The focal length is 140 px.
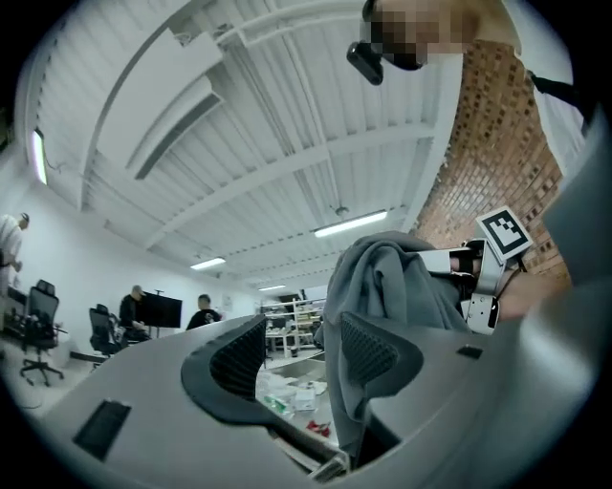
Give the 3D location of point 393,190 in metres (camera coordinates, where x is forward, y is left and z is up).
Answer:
(2.237, -1.583, 0.916)

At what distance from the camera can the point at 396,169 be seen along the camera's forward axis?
6.045 feet

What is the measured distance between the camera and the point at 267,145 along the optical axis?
1.430m

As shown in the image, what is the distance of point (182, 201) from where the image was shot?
186.3cm

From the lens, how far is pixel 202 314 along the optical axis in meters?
1.841

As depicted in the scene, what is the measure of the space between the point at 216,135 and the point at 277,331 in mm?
5711

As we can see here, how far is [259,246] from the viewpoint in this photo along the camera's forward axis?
3.500 meters

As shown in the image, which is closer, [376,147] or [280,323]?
[376,147]

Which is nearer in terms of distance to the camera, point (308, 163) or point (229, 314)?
point (308, 163)

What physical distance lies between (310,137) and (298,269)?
3987mm

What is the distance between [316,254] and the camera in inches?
169.59

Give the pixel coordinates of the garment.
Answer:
(382, 276)

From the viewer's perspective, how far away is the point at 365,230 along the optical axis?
337.2 centimetres

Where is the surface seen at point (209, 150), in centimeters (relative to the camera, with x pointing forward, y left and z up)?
(132.9, 109.7, 106.8)

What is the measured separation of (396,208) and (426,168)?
1258 mm

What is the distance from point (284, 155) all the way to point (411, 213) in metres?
2.515

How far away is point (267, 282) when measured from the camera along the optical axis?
5.227m
